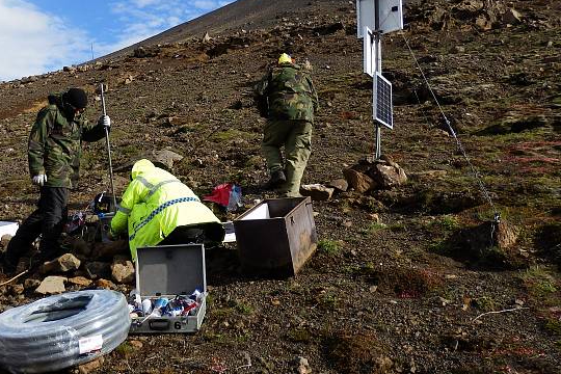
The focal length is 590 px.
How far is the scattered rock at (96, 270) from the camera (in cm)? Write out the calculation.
Edge pixels: (84, 269), (111, 269)
Real span ≈ 28.7 cm
Span in pixels = 111 − 84 = 27 px
Distance from the camera = focal length × real span / span in pixels = 590 × 28.7 / 27 = 627.1 cm
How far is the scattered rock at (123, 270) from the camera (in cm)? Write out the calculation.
Edge pixels: (110, 272), (134, 272)
Real span ≈ 25.2 cm
Span in pixels = 134 − 110 = 24 px
Distance from the camera = focal length × real span / span in pixels = 590 × 25.2 / 24 = 619.5 cm
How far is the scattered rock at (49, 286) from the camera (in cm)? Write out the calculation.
Edge pixels: (35, 290), (65, 286)
Real span ≈ 31.6 cm
Span in pixels = √((65 − 35)² + (290 − 286)²) = 30 px
Distance from the camera = focal length × real span / span in pixels = 590 × 31.6 / 30 = 621.5 cm
